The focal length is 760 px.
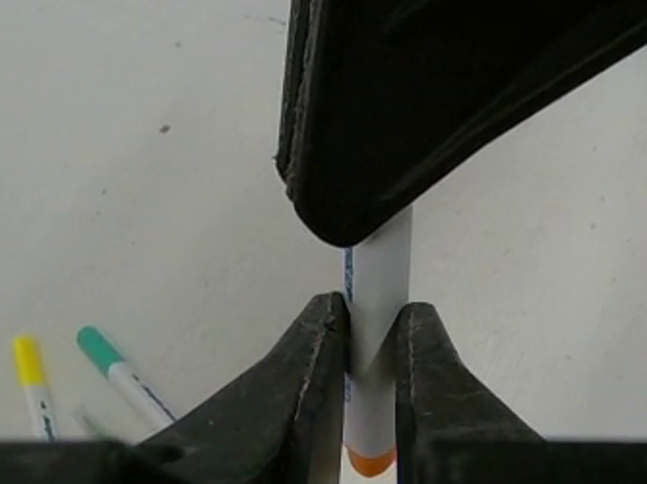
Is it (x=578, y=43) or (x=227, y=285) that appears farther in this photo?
(x=227, y=285)

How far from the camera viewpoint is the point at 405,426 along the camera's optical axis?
90 millimetres

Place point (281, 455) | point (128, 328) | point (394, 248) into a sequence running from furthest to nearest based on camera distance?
point (128, 328) → point (394, 248) → point (281, 455)

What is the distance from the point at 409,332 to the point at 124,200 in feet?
1.255

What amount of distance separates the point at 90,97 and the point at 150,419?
23.3cm

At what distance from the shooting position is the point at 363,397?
5.77 inches

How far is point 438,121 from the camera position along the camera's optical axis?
118 millimetres

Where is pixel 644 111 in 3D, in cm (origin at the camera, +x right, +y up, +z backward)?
(20.0, 8.2, -45.5)

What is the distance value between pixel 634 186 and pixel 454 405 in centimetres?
38.2

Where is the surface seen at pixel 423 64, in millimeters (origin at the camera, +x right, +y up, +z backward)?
(15, 27, -114)

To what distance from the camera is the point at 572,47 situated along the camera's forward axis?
4.41 inches

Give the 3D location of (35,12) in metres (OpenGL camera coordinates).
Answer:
(-0.208, 0.167, -0.574)

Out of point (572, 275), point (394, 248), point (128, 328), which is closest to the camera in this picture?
point (394, 248)

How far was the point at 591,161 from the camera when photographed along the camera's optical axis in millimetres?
443

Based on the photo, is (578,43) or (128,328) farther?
(128,328)

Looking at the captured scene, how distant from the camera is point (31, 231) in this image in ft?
1.569

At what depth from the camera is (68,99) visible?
0.526 meters

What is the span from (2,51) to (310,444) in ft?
1.770

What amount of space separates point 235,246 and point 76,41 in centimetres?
21.5

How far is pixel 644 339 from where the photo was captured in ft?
1.265

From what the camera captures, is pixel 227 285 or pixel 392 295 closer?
pixel 392 295

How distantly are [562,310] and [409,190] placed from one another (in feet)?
0.996

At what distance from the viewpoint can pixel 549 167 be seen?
1.460 feet
